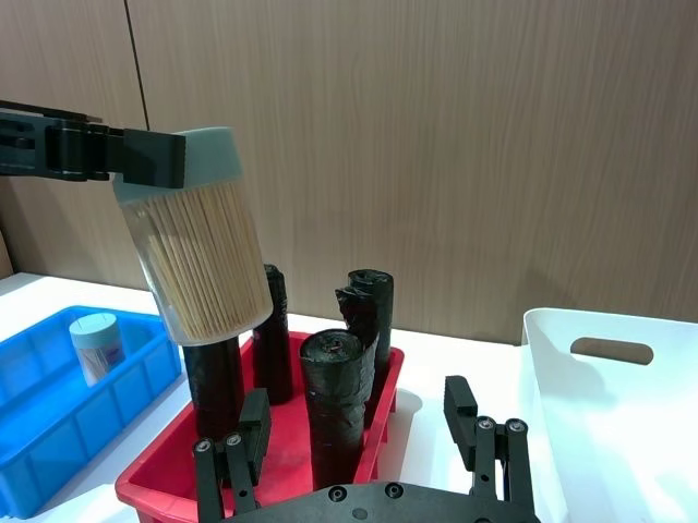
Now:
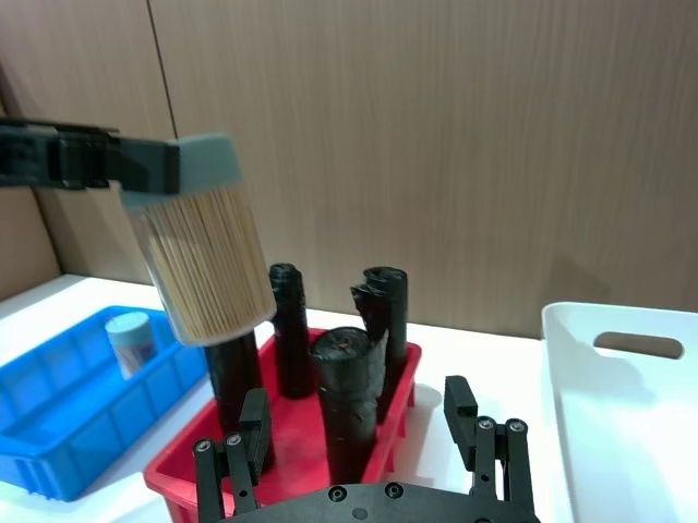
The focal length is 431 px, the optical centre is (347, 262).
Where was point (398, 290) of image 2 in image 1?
[384, 293]
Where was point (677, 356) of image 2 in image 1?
[645, 362]
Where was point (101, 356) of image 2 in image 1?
[62, 360]
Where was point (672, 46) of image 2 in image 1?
[645, 65]
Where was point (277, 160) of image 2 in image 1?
[256, 160]
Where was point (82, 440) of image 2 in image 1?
[42, 451]
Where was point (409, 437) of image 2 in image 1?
[391, 443]
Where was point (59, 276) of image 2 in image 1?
[12, 274]
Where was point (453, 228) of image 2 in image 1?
[433, 233]
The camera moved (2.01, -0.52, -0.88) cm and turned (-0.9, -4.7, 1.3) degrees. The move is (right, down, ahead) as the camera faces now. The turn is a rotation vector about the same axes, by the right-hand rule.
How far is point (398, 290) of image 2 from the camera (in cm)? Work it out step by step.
Match in image 1: (384, 293)
Lens distortion: small
With the camera's turn undone = (384, 293) rotated by (0.9, 4.7, -1.3) degrees = (421, 285)
Disparity in x = 421 − 398 = 23 px
Pixels from centre = 421 − 347 = 74 px
Depth = (focal length × move right − pixels from centre × move ahead) ÷ disparity = (431 × 2.01 − 74 × (-0.88)) ÷ 23 = (866.31 − (-65.12)) ÷ 23 = 931.43 ÷ 23 = 40.5 cm
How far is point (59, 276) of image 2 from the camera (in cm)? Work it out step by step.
Match in image 1: (12, 274)
Lens distortion: small
With the camera's turn undone = (12, 274) rotated by (0.9, 4.7, -1.3) degrees = (66, 274)
Disparity in x = 66 − 59 = 7 px, too small to triangulate
Depth by eye ≈ 92.1 cm
